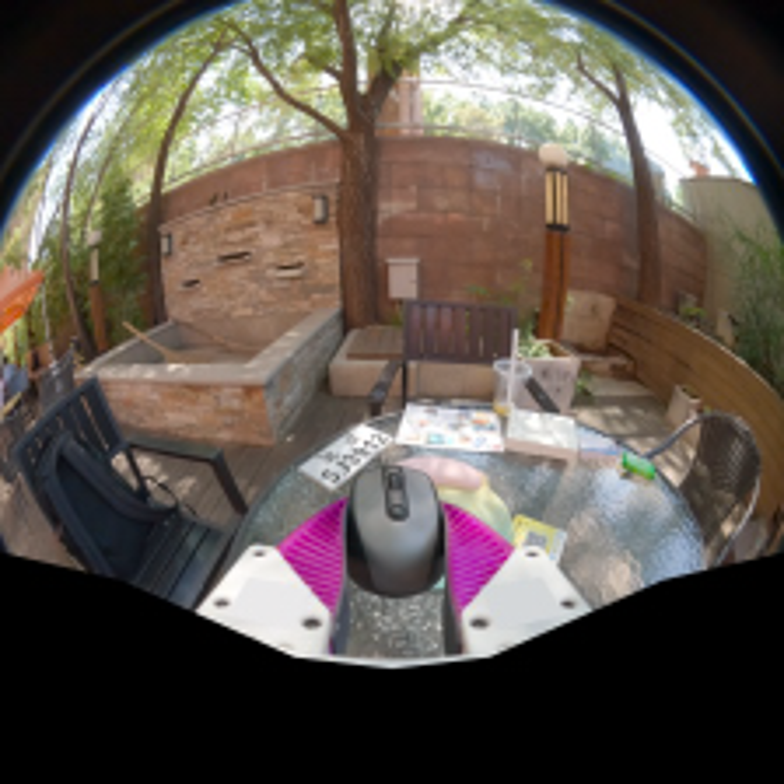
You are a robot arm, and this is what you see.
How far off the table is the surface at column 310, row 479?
It's 0.0 in up.
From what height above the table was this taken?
It's 14.0 in up.
